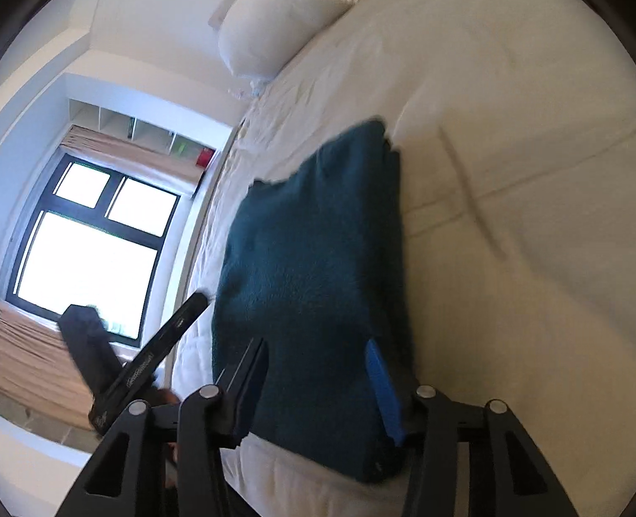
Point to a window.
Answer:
[86, 246]

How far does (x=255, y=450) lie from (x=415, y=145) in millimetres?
346

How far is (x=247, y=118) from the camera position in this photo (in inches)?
39.43

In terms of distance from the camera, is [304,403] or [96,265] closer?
[304,403]

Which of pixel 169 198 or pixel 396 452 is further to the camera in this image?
pixel 169 198

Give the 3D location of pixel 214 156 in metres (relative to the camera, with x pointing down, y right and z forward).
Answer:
(-0.954, -0.950, 2.105)

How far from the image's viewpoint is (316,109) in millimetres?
415

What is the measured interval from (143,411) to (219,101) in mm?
2270

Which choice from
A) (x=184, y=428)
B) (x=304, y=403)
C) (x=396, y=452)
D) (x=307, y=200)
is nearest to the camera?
(x=184, y=428)

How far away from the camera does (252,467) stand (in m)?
0.21

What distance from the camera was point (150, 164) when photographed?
75.44 inches

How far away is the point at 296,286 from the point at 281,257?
0.04 m

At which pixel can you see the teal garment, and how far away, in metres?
(316, 279), 0.175 metres

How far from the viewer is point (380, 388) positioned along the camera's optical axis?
0.09 metres

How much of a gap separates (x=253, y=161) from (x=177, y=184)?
1978 mm

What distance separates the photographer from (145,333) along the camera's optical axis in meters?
1.77

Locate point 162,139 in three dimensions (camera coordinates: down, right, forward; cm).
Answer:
(-117.6, -147.4, 193.5)

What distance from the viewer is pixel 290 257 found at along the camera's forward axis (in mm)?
207

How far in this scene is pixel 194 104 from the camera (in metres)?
1.59
